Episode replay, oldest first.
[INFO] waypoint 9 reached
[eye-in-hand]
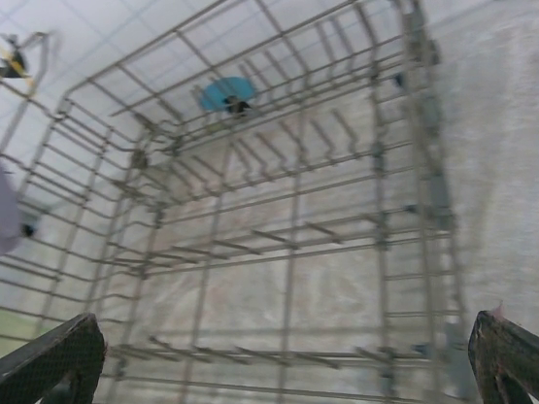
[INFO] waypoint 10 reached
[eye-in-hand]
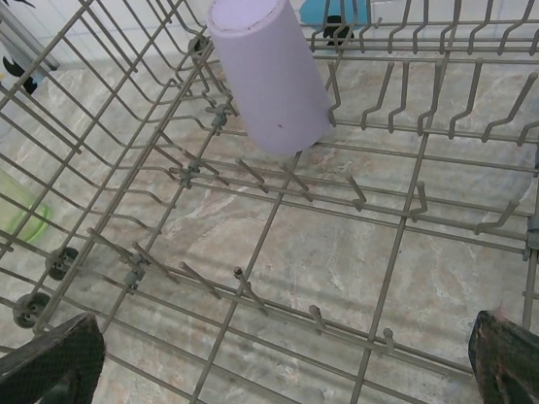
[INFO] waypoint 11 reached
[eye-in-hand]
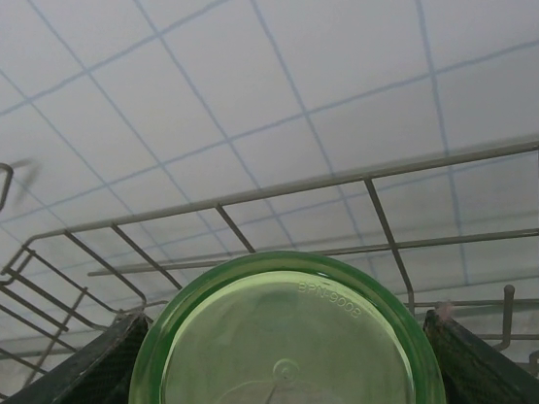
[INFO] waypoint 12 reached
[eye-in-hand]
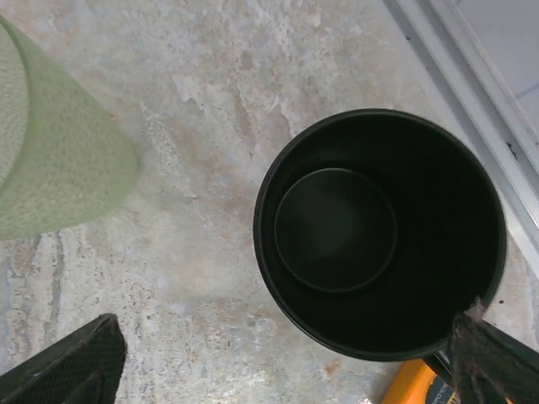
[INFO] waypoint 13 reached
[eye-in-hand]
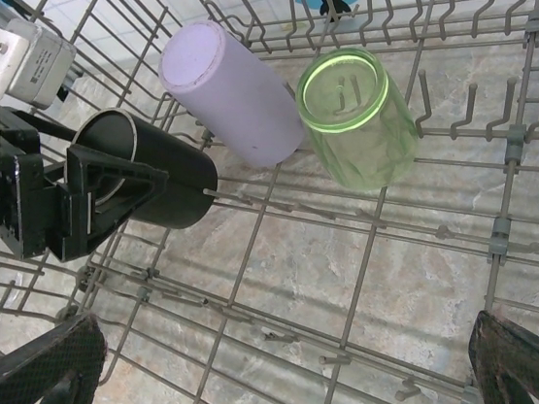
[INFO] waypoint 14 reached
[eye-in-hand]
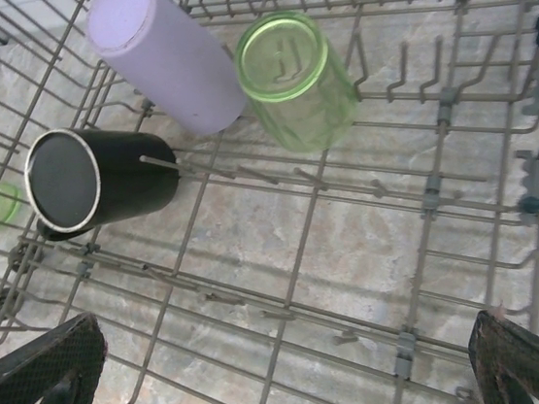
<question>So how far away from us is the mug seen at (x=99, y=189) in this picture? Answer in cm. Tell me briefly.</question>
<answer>Estimated at 27.9 centimeters.</answer>
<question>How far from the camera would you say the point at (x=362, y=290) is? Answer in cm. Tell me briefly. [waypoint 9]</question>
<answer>It's 34.5 centimeters away.</answer>
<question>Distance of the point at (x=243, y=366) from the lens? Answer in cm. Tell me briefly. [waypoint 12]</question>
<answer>Roughly 21.0 centimeters.</answer>
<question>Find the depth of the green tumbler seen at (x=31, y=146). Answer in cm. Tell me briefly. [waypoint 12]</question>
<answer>Maybe 10.5 centimeters.</answer>
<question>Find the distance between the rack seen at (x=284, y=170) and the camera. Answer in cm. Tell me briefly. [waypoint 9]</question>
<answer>Estimated at 46.4 centimeters.</answer>
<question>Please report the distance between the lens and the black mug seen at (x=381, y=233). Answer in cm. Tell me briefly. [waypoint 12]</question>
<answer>About 21.0 centimeters.</answer>
